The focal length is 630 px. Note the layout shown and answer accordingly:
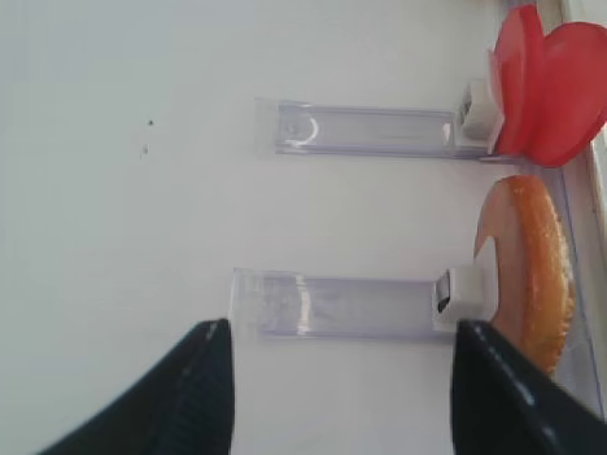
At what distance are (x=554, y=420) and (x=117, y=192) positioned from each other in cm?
32.4

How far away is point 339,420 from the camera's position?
0.315 meters

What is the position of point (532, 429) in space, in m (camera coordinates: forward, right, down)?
(0.079, 0.028, 0.025)

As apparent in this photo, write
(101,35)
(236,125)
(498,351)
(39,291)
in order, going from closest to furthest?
(498,351) → (39,291) → (236,125) → (101,35)

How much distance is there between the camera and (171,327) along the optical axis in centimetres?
33.6

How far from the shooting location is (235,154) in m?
0.381

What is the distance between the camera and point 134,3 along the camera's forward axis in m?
0.432

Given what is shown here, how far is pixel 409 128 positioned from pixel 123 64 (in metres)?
0.187

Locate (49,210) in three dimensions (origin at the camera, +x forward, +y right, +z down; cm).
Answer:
(36.7, -14.2, -1.0)

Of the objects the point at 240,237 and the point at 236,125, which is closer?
the point at 240,237

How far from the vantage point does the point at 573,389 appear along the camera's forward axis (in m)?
0.320

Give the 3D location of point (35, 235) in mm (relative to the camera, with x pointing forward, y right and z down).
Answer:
(361, -147, 4)

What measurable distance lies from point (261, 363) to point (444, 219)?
0.426 feet

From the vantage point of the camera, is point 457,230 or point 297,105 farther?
point 297,105

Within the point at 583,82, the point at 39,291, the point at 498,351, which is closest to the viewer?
the point at 498,351

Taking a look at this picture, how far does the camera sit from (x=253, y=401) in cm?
32.0

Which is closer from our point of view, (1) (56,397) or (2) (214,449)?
(2) (214,449)

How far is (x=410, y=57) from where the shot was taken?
1.350 feet

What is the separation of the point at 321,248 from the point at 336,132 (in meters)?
0.078

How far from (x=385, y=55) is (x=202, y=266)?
0.184m

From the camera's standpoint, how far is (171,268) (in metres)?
0.350

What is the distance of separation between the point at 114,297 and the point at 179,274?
0.114 ft

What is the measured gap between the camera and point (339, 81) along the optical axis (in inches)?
15.89
